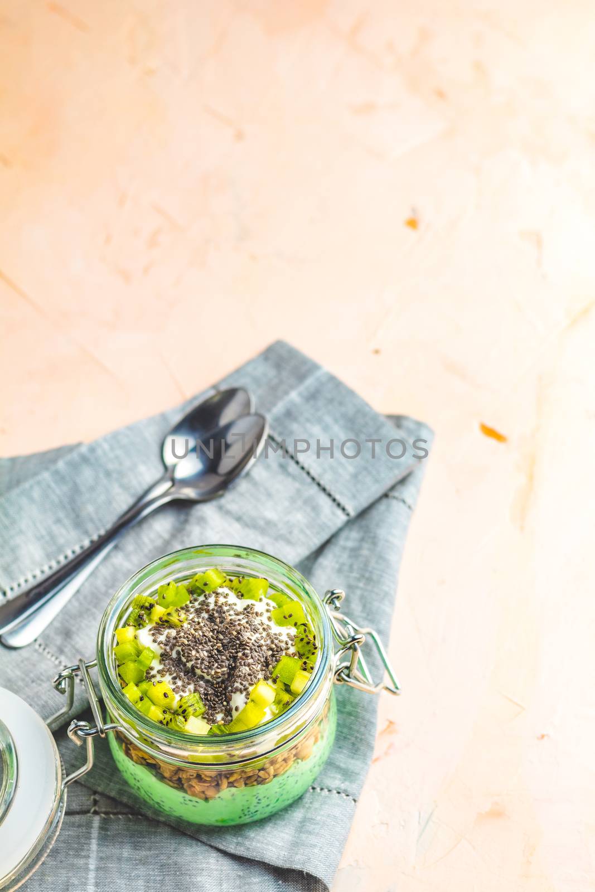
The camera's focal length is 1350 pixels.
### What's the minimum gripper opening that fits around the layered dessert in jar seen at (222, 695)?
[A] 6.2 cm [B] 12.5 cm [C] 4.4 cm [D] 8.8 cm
D

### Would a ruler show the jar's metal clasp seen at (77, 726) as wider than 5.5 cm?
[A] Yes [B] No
B

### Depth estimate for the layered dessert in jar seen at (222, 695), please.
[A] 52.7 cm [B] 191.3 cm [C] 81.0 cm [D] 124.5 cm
A

